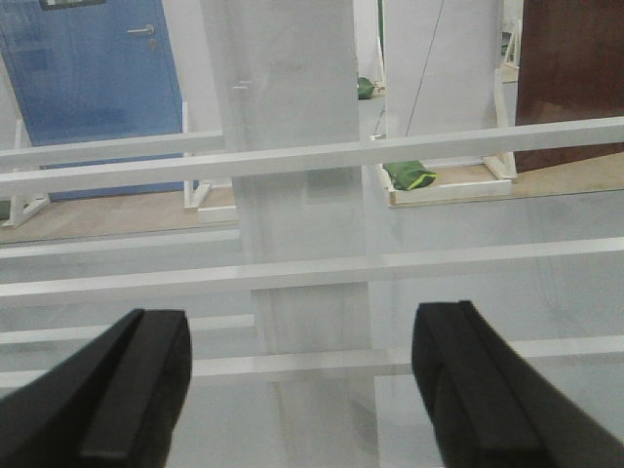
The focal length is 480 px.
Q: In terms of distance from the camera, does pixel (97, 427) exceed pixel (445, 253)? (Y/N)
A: N
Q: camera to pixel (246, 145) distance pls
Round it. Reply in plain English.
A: About 32 cm from the camera.
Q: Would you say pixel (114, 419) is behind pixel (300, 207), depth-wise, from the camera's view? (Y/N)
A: N
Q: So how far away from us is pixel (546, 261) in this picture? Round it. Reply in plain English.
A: About 31 cm.
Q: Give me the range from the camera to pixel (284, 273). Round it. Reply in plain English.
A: Its depth is about 31 cm.
